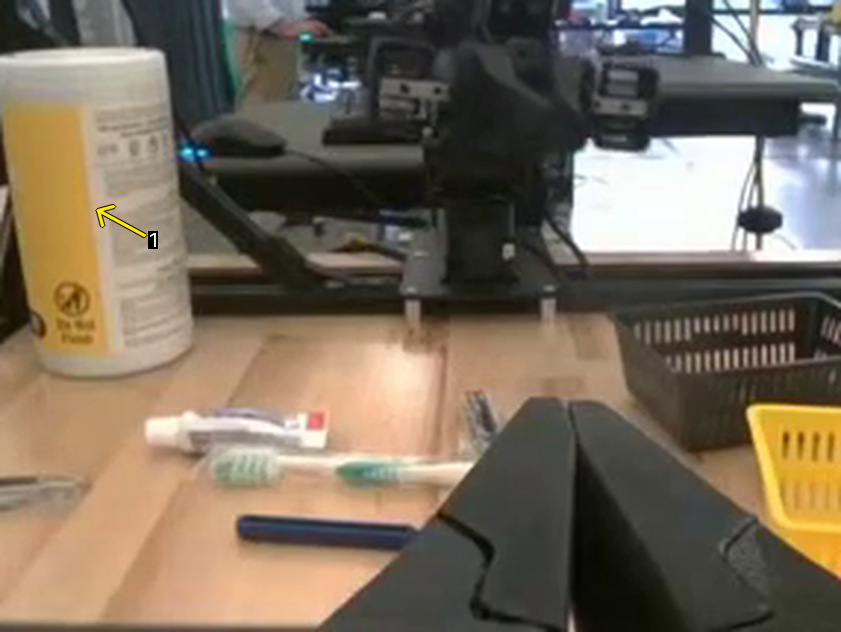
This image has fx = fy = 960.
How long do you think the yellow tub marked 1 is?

~21.3 cm

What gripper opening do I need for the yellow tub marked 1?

~10.2 cm

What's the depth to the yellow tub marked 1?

~60.6 cm

